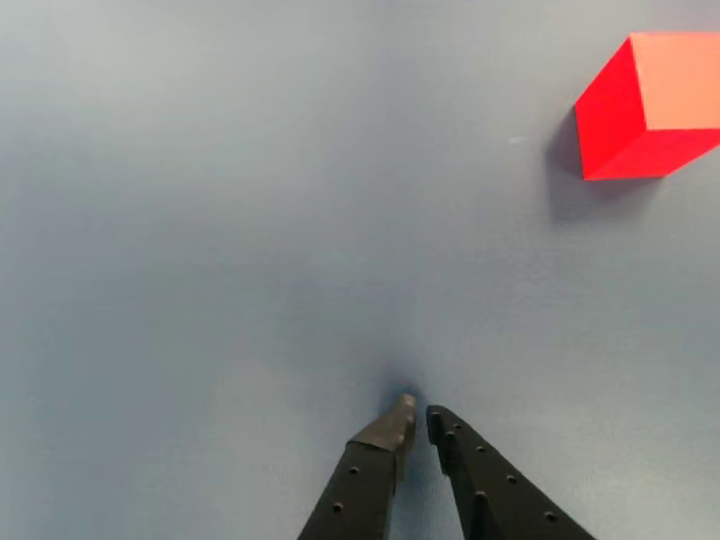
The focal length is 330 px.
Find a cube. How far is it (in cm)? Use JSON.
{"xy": [666, 101], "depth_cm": 9.8}
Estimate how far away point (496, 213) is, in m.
0.125
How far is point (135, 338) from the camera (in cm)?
12.8
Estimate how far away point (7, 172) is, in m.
0.138
